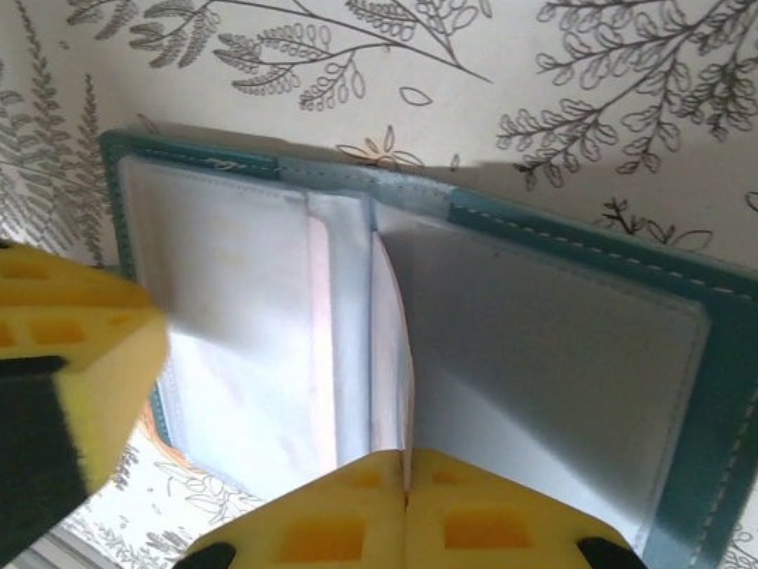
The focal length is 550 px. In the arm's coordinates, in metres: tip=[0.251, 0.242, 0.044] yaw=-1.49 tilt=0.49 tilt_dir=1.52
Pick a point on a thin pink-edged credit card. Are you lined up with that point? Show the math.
Thin pink-edged credit card: at (391, 338)
Spot straight below the gripper: (468, 385)
Gap right in the image: about -0.017 m
Gap up in the image: about 0.008 m
Image right, in the arm's axes = (cos(yaw), sin(yaw)) = (cos(-1.49), sin(-1.49)) = (0.081, -0.997)
Image up, in the arm's axes = (-sin(yaw), cos(yaw)) = (0.997, 0.081)
Move = gap right * image right + gap up * image up = -0.017 * (0.081, -0.997) + 0.008 * (0.997, 0.081) = (0.007, 0.018) m
Goal = tip + move = (0.251, 0.242) + (0.007, 0.018) = (0.258, 0.260) m
Length of the move = sqrt(0.007^2 + 0.018^2) = 0.019 m
Lined up (within 0.02 m)? 0.019 < 0.02, so yes
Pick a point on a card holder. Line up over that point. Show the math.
Card holder: at (734, 352)
Spot straight below the gripper: (468, 385)
Gap right in the image: about 0.047 m
Gap up in the image: about 0.019 m
Image right, in the arm's axes = (cos(yaw), sin(yaw)) = (cos(-1.49), sin(-1.49)) = (0.081, -0.997)
Image up, in the arm's axes = (-sin(yaw), cos(yaw)) = (0.997, 0.081)
Move = gap right * image right + gap up * image up = 0.047 * (0.081, -0.997) + 0.019 * (0.997, 0.081) = (0.023, -0.045) m
Goal = tip + move = (0.251, 0.242) + (0.023, -0.045) = (0.274, 0.197) m
Length of the move = sqrt(0.023^2 + (-0.045)^2) = 0.051 m
Lined up to begin with (within 0.02 m)? 0.051 >= 0.02, so no
